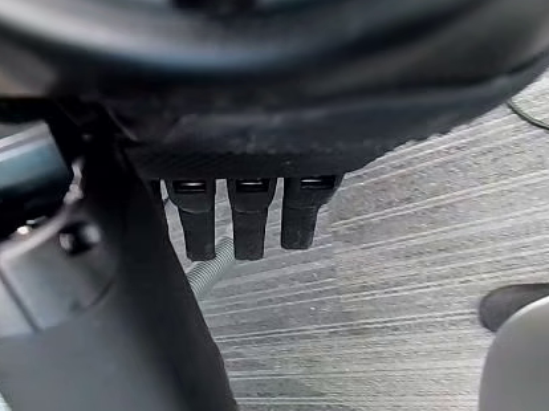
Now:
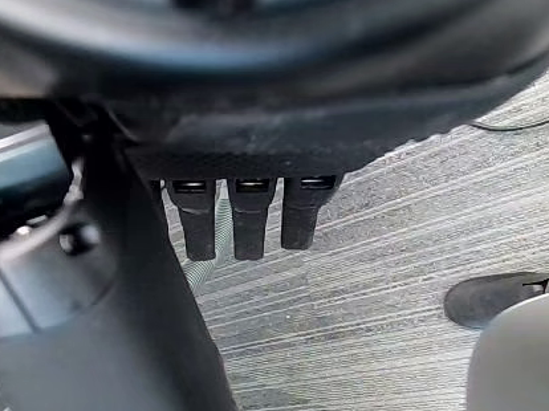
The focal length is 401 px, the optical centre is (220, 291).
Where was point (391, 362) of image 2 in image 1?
[416, 363]
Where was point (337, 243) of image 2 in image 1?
[371, 237]
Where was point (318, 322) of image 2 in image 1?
[343, 317]
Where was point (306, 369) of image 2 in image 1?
[326, 362]
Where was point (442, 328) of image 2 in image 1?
[473, 333]
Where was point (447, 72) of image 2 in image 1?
on the gripper
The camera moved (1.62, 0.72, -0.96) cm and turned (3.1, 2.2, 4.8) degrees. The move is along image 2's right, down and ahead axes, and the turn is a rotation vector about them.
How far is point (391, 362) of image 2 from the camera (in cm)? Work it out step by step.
In image 1: (416, 363)
Lens distortion: small
Corrected for the turn = (416, 363) rotated by (-3.1, -2.2, -4.8) degrees = (405, 368)
Disparity in x = 405 - 391 = 14 px
Pixels from centre = 405 - 220 = 185 px
Depth = (focal length * move right - pixels from centre * move ahead) / disparity = (401 * 1.62 - 185 * (-0.96)) / 14 = (649.62 - (-177.6)) / 14 = 827.22 / 14 = 59.1 cm
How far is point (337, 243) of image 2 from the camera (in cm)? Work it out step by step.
In image 1: (371, 237)
Lens distortion: small
Corrected for the turn = (371, 237) rotated by (-3.1, -2.2, -4.8) degrees = (349, 248)
Disparity in x = 349 - 337 = 12 px
Pixels from centre = 349 - 220 = 129 px
Depth = (focal length * move right - pixels from centre * move ahead) / disparity = (401 * 1.62 - 129 * (-0.96)) / 12 = (649.62 - (-123.84)) / 12 = 773.46 / 12 = 64.5 cm
